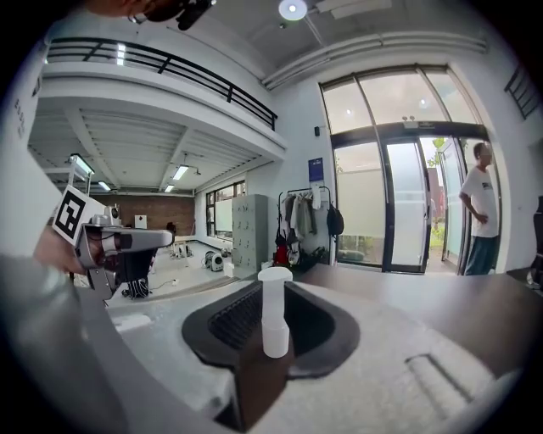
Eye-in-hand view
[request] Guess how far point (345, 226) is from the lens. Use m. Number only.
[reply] 2.28
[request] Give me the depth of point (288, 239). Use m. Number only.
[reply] 2.28
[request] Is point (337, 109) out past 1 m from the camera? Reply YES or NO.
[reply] YES
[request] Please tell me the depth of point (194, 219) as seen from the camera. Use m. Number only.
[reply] 5.85
